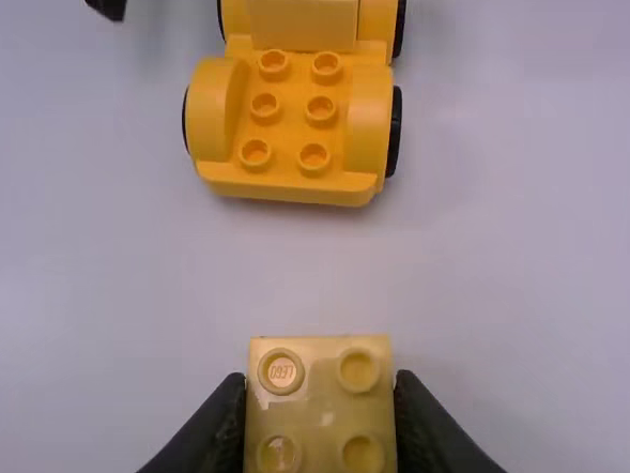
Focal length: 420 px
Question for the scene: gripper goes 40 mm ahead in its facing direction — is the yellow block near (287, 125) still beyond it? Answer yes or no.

Yes.

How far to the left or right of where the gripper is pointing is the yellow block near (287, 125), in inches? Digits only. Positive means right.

-0.4

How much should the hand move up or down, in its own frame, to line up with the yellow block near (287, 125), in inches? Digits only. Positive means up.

2.0

